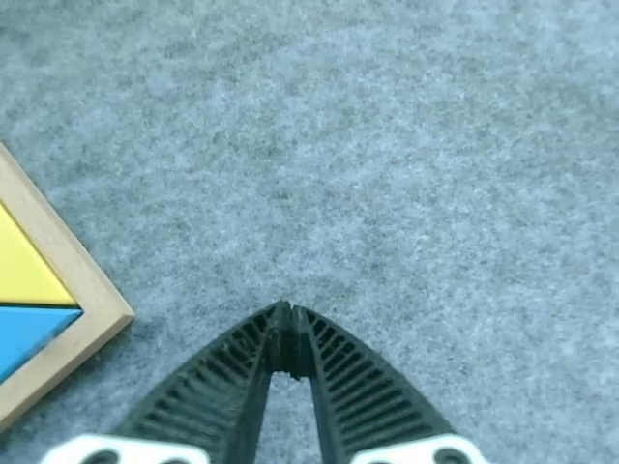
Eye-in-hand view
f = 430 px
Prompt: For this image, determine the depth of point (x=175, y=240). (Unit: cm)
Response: About 15.3 cm.

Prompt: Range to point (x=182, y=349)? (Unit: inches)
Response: Somewhere near 5.7 in.

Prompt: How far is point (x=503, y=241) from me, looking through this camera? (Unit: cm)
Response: Roughly 14.9 cm.

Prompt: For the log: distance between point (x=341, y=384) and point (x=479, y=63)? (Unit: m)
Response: approx 0.132 m

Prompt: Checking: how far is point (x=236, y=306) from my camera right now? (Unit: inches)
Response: Roughly 5.8 in.

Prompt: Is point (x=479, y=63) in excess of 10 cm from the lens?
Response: Yes

